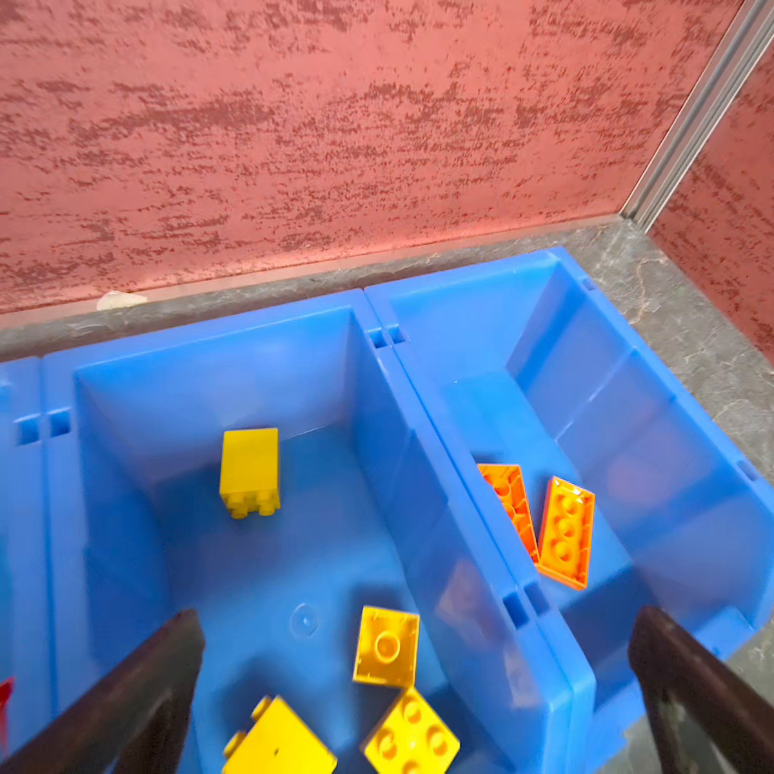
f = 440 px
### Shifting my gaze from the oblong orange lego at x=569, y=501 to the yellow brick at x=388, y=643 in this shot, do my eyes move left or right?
Left.

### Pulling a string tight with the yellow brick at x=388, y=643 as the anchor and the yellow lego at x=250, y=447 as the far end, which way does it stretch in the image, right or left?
Left.

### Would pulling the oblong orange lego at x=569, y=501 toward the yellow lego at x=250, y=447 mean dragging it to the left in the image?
Yes.

